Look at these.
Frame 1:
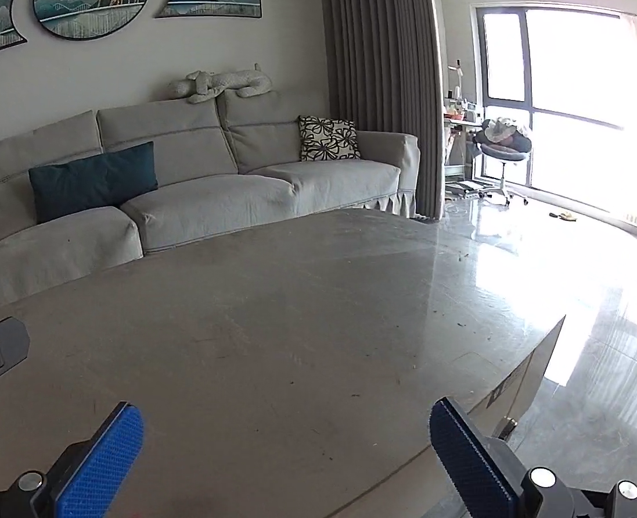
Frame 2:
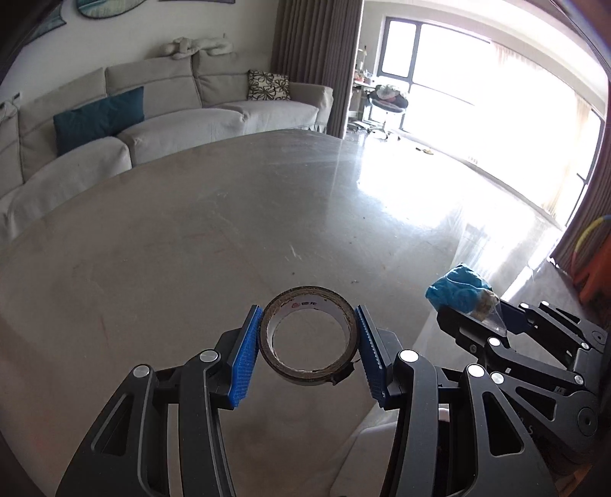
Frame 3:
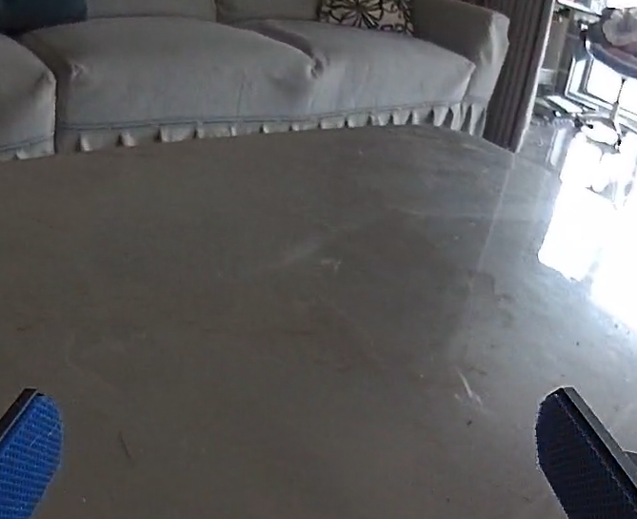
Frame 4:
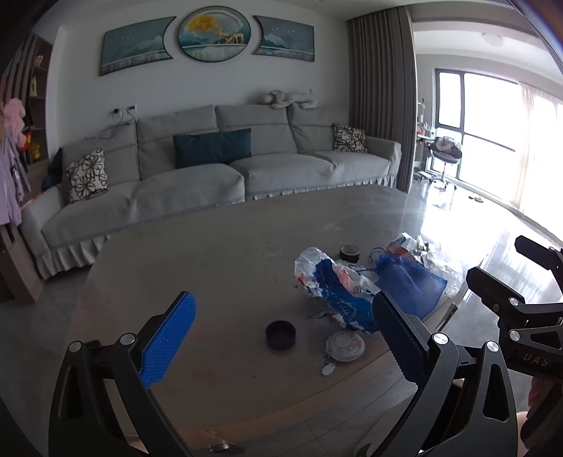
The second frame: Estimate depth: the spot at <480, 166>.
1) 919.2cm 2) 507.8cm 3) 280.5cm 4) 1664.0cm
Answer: 3) 280.5cm
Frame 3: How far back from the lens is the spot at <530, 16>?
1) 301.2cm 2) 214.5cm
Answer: 2) 214.5cm
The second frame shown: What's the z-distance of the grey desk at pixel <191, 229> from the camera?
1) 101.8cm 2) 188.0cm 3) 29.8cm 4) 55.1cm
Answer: 3) 29.8cm
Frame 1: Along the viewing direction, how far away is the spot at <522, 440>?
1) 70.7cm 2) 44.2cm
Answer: 1) 70.7cm
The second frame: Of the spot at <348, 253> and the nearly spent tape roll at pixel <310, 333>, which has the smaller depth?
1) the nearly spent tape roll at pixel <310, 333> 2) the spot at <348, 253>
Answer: 1) the nearly spent tape roll at pixel <310, 333>
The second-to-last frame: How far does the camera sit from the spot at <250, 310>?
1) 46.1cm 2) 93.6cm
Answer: 1) 46.1cm
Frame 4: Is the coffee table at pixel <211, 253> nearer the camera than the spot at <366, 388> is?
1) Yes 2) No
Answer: 2) No
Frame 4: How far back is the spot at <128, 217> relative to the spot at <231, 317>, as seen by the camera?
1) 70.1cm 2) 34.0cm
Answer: 1) 70.1cm
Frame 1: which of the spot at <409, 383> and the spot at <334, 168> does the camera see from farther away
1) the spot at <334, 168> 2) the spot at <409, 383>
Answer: 1) the spot at <334, 168>
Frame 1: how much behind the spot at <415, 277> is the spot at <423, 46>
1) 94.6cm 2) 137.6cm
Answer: 2) 137.6cm
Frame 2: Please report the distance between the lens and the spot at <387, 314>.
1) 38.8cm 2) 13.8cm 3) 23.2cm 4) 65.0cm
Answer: 3) 23.2cm
